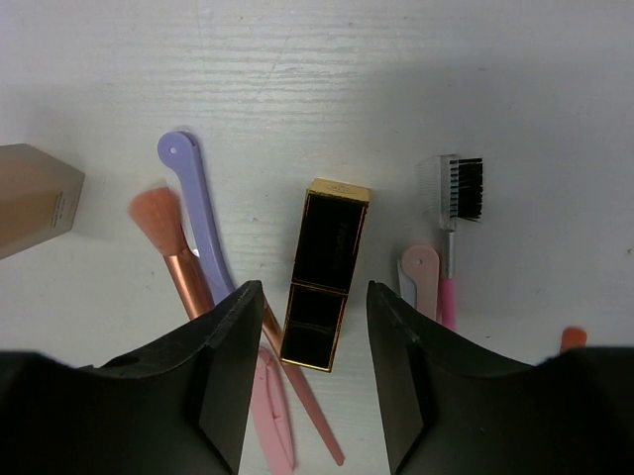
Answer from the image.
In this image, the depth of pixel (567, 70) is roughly 133 millimeters.
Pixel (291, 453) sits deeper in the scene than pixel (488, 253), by 48 millimeters.
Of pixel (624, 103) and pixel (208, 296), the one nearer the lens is pixel (624, 103).
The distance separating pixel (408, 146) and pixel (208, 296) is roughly 108 millimeters.
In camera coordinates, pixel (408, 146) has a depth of 148 millimeters.
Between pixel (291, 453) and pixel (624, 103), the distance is 212 millimeters.
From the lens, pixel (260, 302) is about 145 millimeters away.
